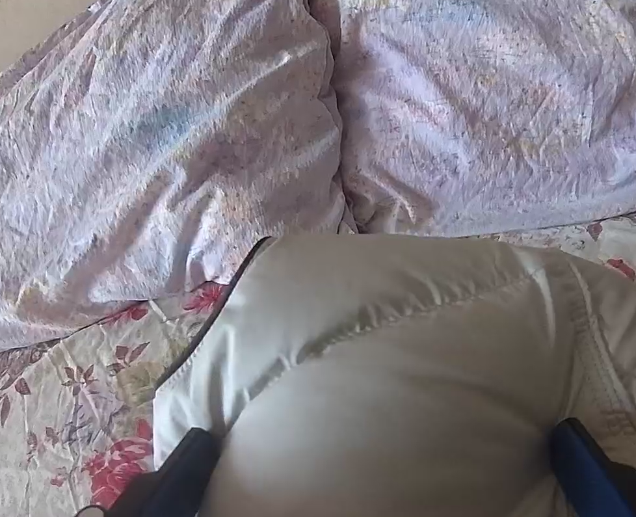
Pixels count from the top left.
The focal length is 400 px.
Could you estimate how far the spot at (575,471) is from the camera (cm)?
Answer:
7.4 centimetres
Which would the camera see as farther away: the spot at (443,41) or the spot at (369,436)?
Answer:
The spot at (443,41)
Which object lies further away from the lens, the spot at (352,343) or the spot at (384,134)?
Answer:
The spot at (384,134)
